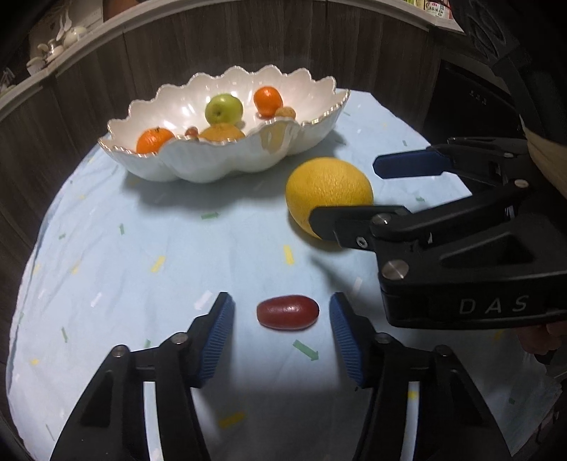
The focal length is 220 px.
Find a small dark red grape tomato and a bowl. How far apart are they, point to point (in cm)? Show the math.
Small dark red grape tomato: pixel (288, 312), depth: about 10.9 cm
Bowl: pixel (220, 166), depth: about 15.0 cm
Offset across the image: about 10.4 cm
Depth offset = 15.0 - 10.9 = 4.1 cm
Total distance = sqrt(offset across the image^2 + depth offset^2) = sqrt(10.4^2 + 4.1^2) = 11.2 cm
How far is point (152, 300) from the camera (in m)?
0.124
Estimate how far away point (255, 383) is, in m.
0.098
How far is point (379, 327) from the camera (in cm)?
11.5
